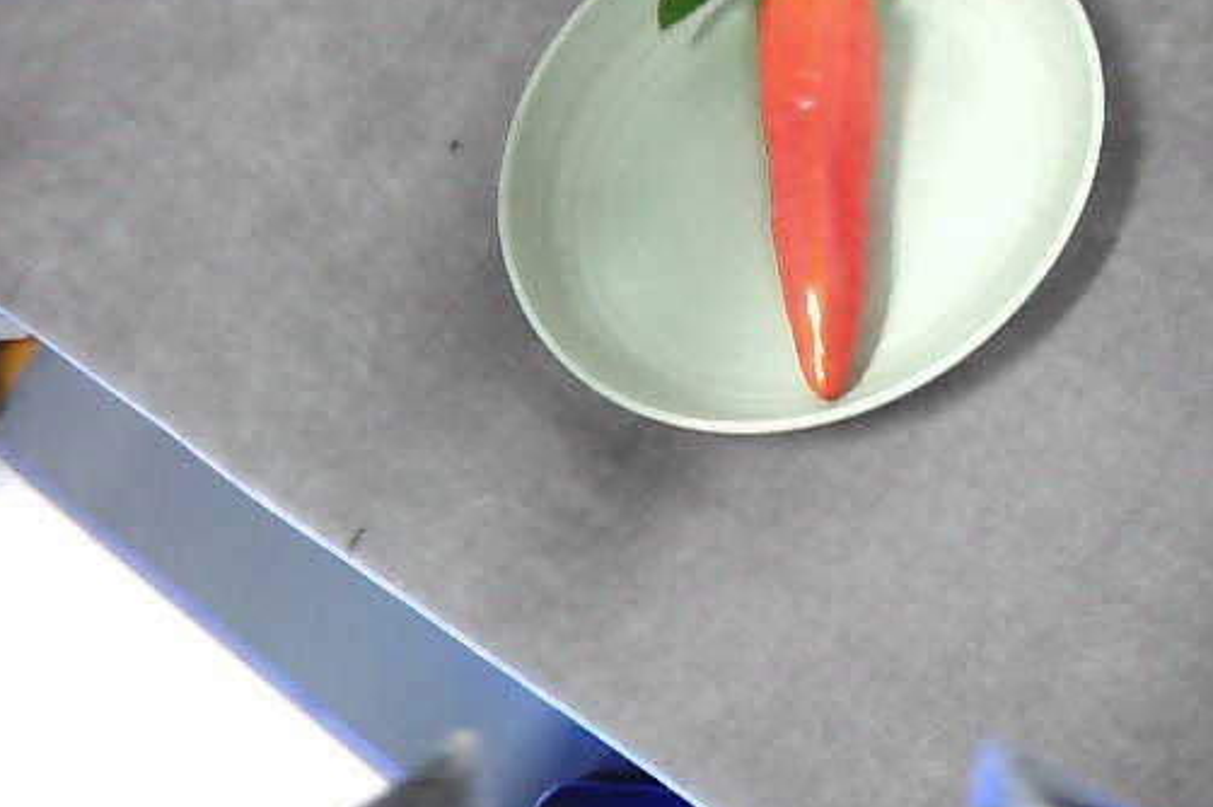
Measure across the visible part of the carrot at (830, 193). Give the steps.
Real size ≈ 3.1 cm
Endpoints: (772, 193), (868, 193)
Size in pixels = 868 − 772 = 96 px
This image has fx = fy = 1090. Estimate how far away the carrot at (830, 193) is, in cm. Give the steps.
Distance = focal length × real size / size in pixels = 1090 × 3.1 / 96 = 35.2 cm
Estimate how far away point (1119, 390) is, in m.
0.327
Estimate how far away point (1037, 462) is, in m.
0.328
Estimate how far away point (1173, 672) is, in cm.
30.2
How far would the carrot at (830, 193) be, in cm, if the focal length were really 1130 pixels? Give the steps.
Distance = focal length × real size / size in pixels = 1130 × 3.1 / 96 = 36.5 cm
